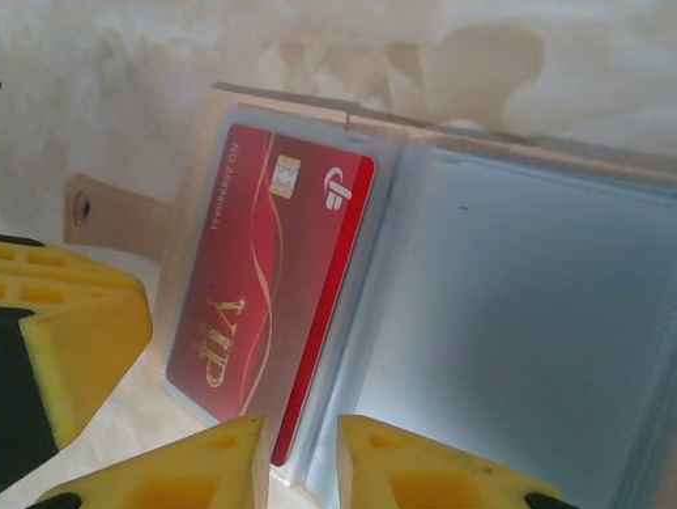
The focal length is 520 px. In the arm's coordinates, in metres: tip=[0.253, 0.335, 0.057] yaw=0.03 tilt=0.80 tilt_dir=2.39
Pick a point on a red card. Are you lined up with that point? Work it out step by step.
Red card: at (290, 196)
Spot straight below the gripper: (390, 403)
Offset right in the picture ≈ -0.029 m
Offset up in the picture ≈ 0.052 m
Picture right, in the arm's axes = (cos(yaw), sin(yaw)) = (cos(0.03), sin(0.03)) = (1.000, 0.030)
Picture up, in the arm's axes = (-sin(yaw), cos(yaw)) = (-0.030, 1.000)
Move = offset right × picture right + offset up × picture up = -0.029 × (1.000, 0.030) + 0.052 × (-0.030, 1.000) = (-0.031, 0.051) m
Target = tip + move = (0.253, 0.335) + (-0.031, 0.051) = (0.222, 0.386) m
Length of the move = √((-0.031)² + 0.051²) = 0.060 m
Lined up (within 0.02 m)? 0.060 ≥ 0.02, so no
